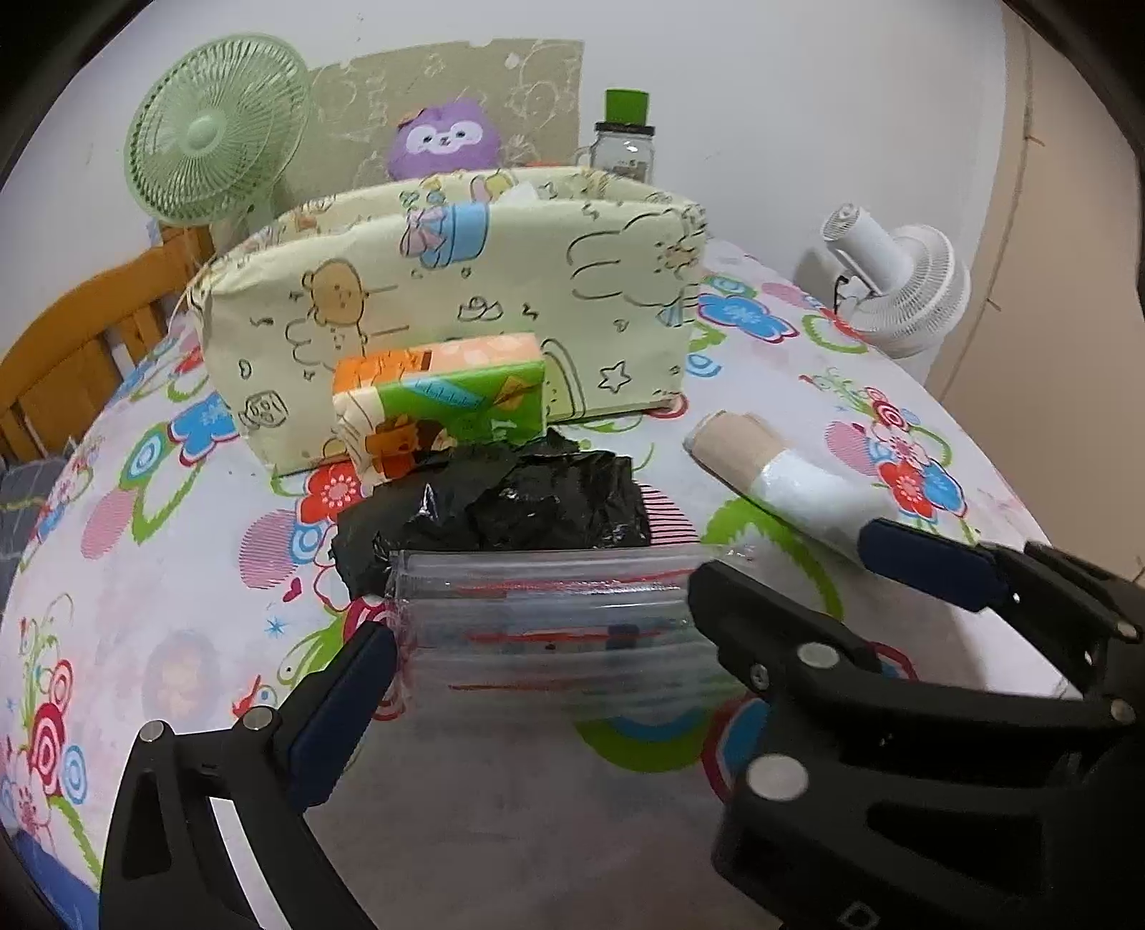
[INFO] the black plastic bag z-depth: 12 centimeters
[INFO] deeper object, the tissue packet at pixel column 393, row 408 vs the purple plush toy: the purple plush toy
